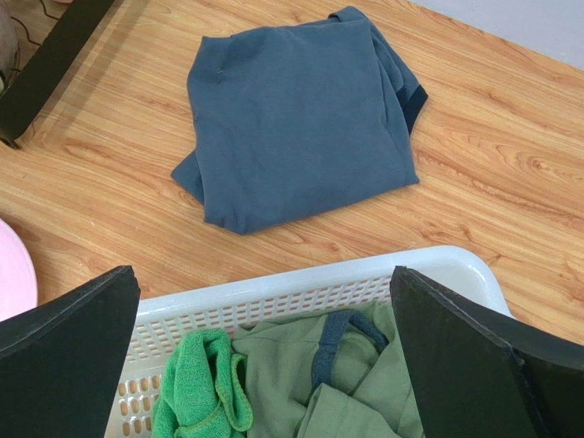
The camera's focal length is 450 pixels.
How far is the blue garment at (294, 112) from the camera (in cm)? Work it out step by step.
True size ≈ 19.9 cm
Opposite edges: (276, 27), (316, 213)
Size in the image = √((316 - 276)² + (213 - 27)²) = 190 px
Distance from the camera = focal length · true size / size in the image = 450 · 19.9 / 190 = 47.1 cm
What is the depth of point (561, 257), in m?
0.456
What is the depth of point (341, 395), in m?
0.333
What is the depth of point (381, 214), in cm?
45.1
